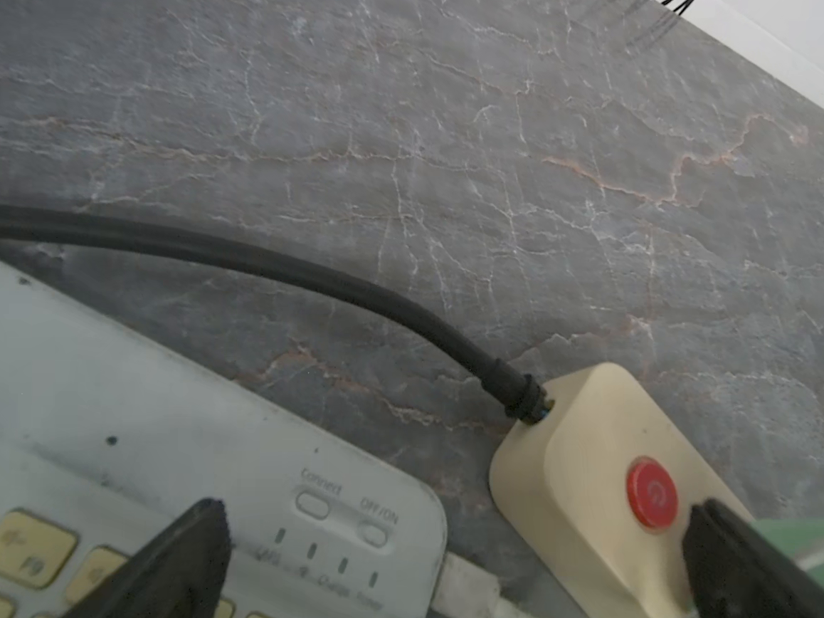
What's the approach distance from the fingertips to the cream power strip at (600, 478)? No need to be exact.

Approximately 2 cm.

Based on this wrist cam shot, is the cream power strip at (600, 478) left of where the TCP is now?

No.

